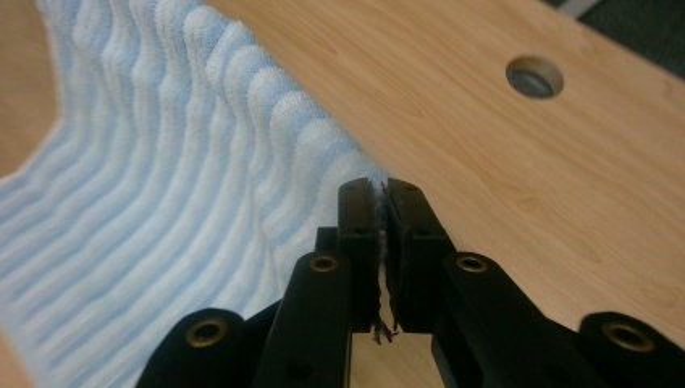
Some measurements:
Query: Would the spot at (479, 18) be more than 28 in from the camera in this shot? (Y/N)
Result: N
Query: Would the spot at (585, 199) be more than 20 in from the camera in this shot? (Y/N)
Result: N
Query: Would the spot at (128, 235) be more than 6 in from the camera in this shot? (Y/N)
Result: Y
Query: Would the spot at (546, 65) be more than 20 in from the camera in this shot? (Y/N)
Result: N
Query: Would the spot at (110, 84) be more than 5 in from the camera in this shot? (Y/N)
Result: Y
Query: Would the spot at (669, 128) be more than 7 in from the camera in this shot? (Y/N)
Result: Y
